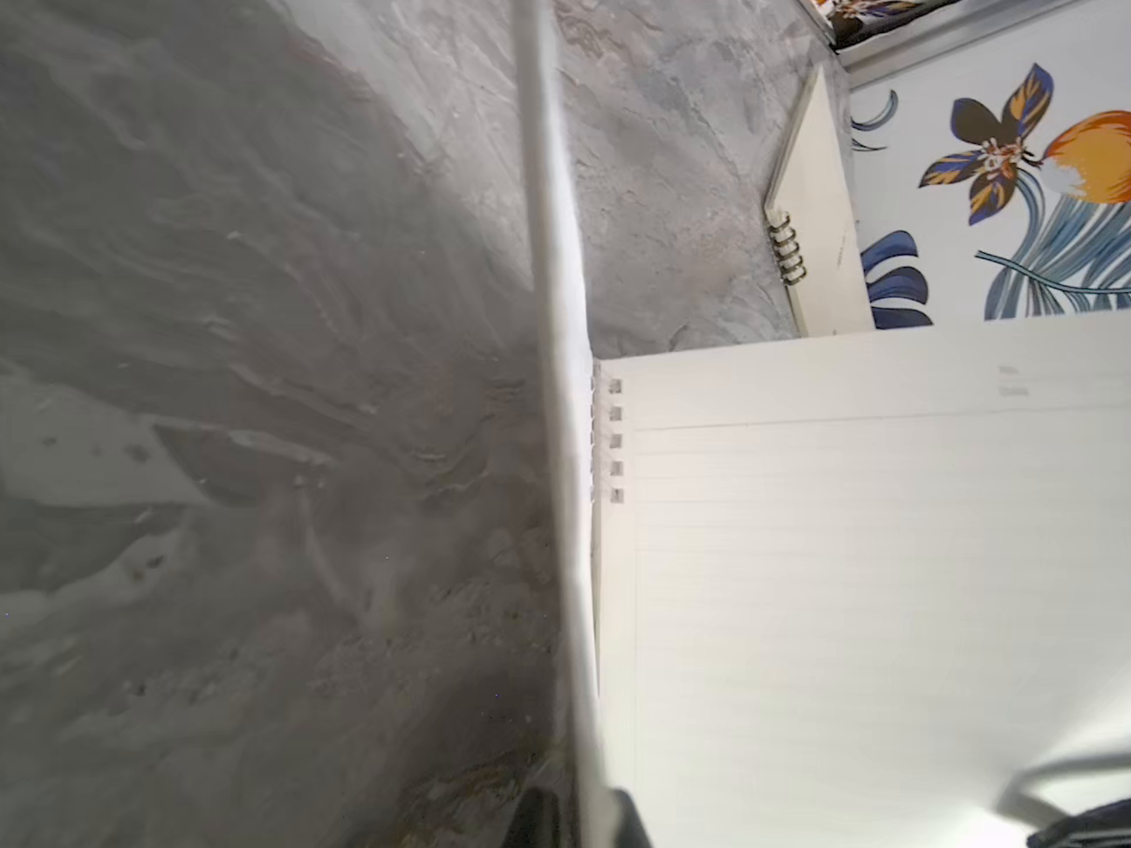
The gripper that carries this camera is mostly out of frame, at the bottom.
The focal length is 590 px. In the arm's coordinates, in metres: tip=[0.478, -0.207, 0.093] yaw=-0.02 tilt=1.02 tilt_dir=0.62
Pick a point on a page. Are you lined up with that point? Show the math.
Page: at (921, 529)
Spot straight below the gripper: (324, 725)
Offset right in the picture ≈ 0.101 m
Offset up in the picture ≈ 0.045 m
Picture right, in the arm's axes = (cos(yaw), sin(yaw)) = (cos(-0.02), sin(-0.02)) = (1.000, -0.020)
Picture up, in the arm's axes = (-sin(yaw), cos(yaw)) = (0.020, 1.000)
Move = offset right × picture right + offset up × picture up = 0.101 × (1.000, -0.020) + 0.045 × (0.020, 1.000) = (0.102, 0.043) m
Goal = tip + move = (0.478, -0.207) + (0.102, 0.043) = (0.580, -0.164) m
Distance to move = √(0.102² + 0.043²) = 0.111 m
Lined up (within 0.02 m)? 0.111 ≥ 0.02, so no
